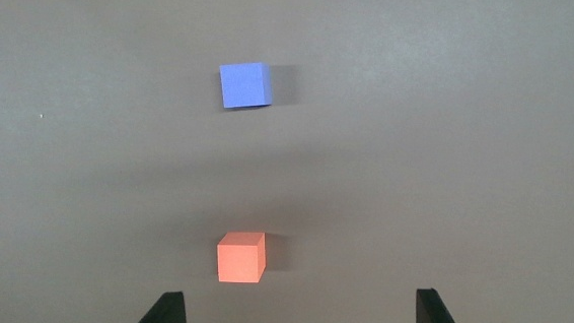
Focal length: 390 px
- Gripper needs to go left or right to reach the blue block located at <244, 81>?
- Left.
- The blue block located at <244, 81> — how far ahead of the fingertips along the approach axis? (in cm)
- 40.4 centimeters.
